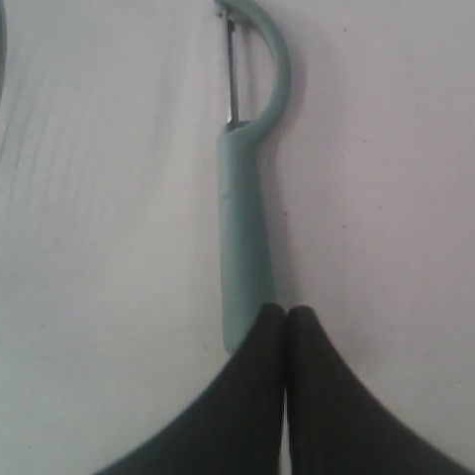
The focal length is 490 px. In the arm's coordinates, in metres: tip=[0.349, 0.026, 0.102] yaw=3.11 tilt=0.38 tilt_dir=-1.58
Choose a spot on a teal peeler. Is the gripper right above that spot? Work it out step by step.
Teal peeler: pixel (248, 287)
Where the gripper would land: (281, 293)
Offset right in the image ≈ -0.013 m
Offset up in the image ≈ 0.005 m
Image right, in the arm's axes = (cos(yaw), sin(yaw)) = (cos(3.11), sin(3.11)) = (-1.000, 0.032)
Image up, in the arm's axes = (-sin(yaw), cos(yaw)) = (-0.032, -1.000)
Move = offset right × image right + offset up × image up = -0.013 × (-1.000, 0.032) + 0.005 × (-0.032, -1.000) = (0.013, -0.005) m
New position = tip + move = (0.349, 0.026) + (0.013, -0.005) = (0.362, 0.021) m
Length of the move = √(0.013² + (-0.005)²) = 0.014 m
Lined up (within 0.02 m)? 0.014 < 0.02, so yes
